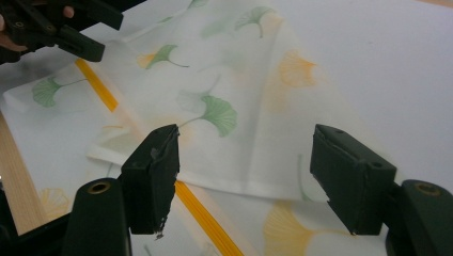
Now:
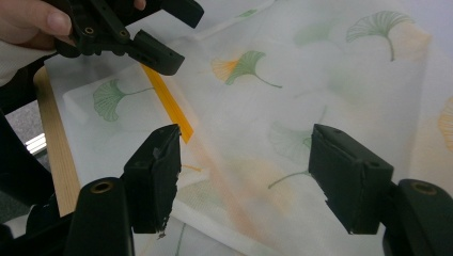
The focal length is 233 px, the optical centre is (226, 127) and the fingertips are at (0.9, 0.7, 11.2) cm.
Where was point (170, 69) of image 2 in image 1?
[95, 56]
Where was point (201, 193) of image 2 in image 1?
[122, 142]
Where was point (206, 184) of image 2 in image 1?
[127, 135]
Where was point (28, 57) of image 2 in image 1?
out of view
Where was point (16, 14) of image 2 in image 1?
out of view
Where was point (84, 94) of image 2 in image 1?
[24, 91]
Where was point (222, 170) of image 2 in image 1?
[139, 125]
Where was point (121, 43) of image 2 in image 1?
[49, 35]
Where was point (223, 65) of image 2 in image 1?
[145, 58]
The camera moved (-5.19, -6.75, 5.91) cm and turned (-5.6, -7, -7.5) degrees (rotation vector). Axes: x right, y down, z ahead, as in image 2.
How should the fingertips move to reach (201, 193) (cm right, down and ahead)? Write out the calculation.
Same point in image 1: (122, 142)
Lens distortion: small
With the camera's turn undone = (122, 142) rotated by (5.6, 7, 7.5) degrees = (155, 108)
Parallax in y = 108 - 193 = -85 px
Pixels from centre = 108 - 127 = -19 px
Depth = (focal length * move down - pixels from centre * move ahead) / parallax = (233 * (-6.75) - (-19) * 5.91) / (-85) = (-1572.75 - (-112.29)) / (-85) = -1460.46 / (-85) = 17.2 cm
Right of the camera = (x - centre x) * depth / focal length = (201 - 226) * 17.2 / 233 = -1.8 cm
Down from the camera = (y - centre y) * depth / focal length = (193 - 127) * 17.2 / 233 = 4.9 cm
From the fingertips = (right, down, depth) - fingertips = (-1.8, 4.9, 17.2) - (0.9, 0.7, 11.2) = (-2.7, 4.2, 6.0) cm
Is that point where the fingertips would close? no
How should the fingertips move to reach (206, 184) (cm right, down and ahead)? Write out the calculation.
Same point in image 1: (127, 135)
Lens distortion: small
With the camera's turn undone = (127, 135) rotated by (5.6, 7, 7.5) degrees = (160, 102)
Parallax in y = 102 - 184 = -82 px
Pixels from centre = 102 - 127 = -25 px
Depth = (focal length * move down - pixels from centre * move ahead) / parallax = (233 * (-6.75) - (-25) * 5.91) / (-82) = (-1572.75 - (-147.75)) / (-82) = -1425 / (-82) = 17.4 cm
Right of the camera = (x - centre x) * depth / focal length = (206 - 226) * 17.4 / 233 = -1.5 cm
Down from the camera = (y - centre y) * depth / focal length = (184 - 127) * 17.4 / 233 = 4.3 cm
From the fingertips = (right, down, depth) - fingertips = (-1.5, 4.3, 17.4) - (0.9, 0.7, 11.2) = (-2.4, 3.6, 6.2) cm
Is that point where the fingertips would close? no
